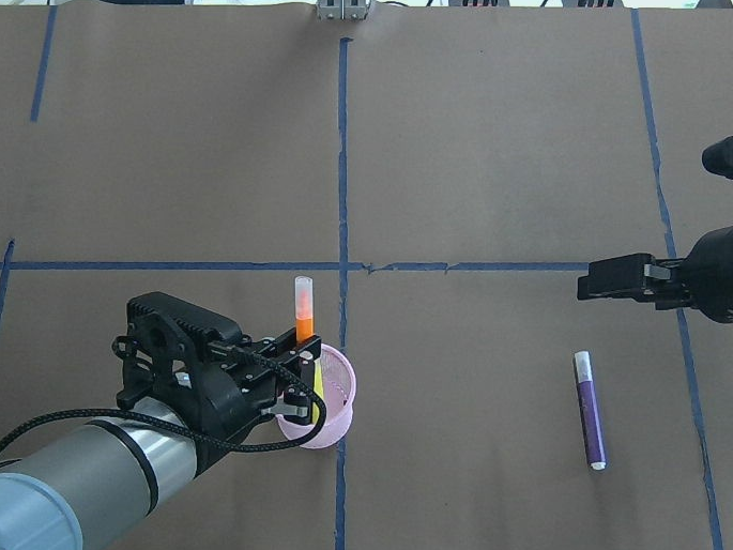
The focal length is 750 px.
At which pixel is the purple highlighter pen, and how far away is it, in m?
(588, 398), 0.833 m
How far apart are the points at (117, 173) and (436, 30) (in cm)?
47.2
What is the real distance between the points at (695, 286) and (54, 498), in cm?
47.7
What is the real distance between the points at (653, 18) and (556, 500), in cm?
69.1
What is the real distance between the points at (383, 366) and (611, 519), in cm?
29.6
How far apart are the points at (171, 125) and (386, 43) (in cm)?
31.3
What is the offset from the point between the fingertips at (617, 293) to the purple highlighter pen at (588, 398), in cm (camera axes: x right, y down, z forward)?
1.2, 10.6, 13.0
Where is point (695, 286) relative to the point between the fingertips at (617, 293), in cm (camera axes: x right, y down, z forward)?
1.5, 0.5, -12.8
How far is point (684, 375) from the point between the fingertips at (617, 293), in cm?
21.6
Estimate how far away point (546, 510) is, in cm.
79.5
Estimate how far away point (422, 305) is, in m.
0.888
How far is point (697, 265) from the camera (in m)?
0.571
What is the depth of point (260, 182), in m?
0.937
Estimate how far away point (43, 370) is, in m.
0.849
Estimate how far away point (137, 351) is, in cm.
51.4
